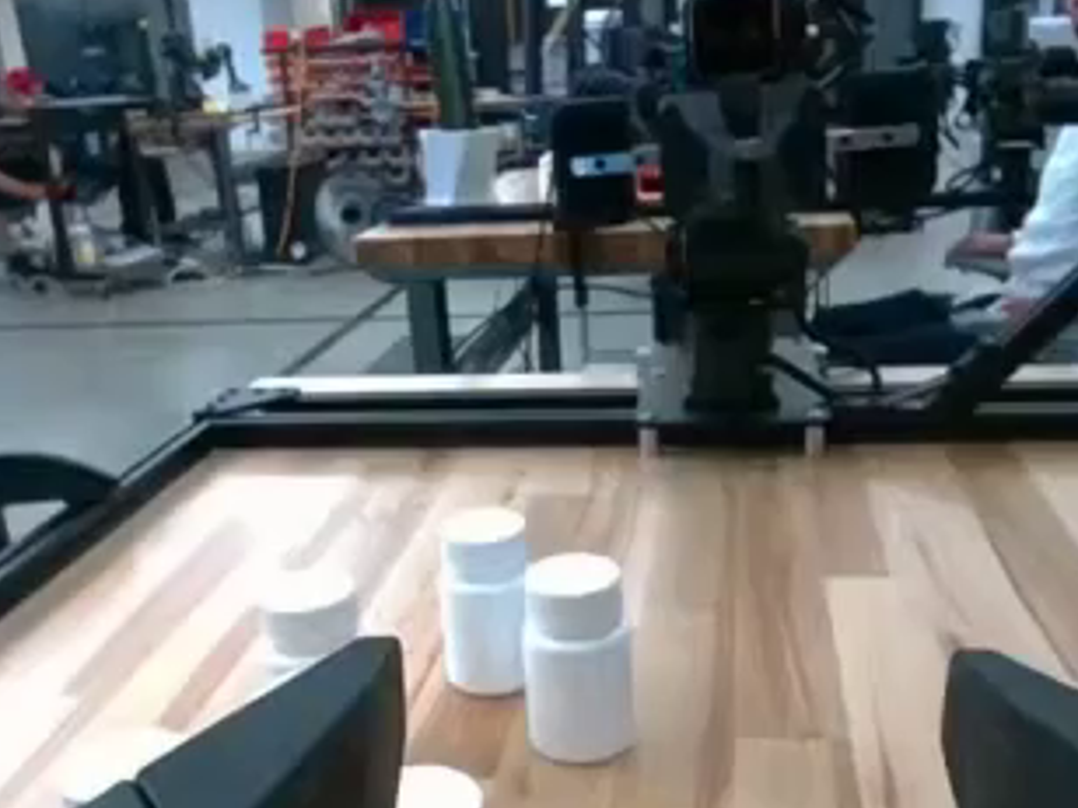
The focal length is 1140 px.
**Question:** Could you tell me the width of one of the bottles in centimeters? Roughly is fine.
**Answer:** 4 centimetres

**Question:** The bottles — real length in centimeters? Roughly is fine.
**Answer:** 8 centimetres

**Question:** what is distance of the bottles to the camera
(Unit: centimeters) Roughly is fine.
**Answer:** 41 centimetres

